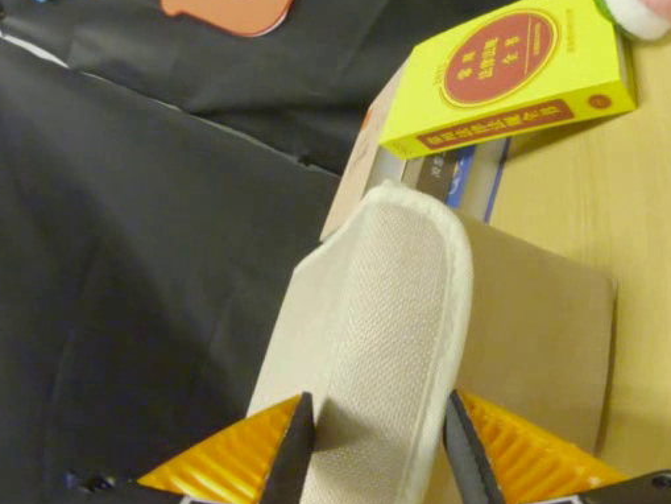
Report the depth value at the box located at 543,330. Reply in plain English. 18.4 centimeters or so.
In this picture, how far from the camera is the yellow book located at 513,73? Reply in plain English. Estimated at 31.9 centimeters.
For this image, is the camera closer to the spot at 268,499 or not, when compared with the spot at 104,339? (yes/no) yes
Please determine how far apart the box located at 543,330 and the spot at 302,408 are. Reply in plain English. Looks like 12.1 centimeters.
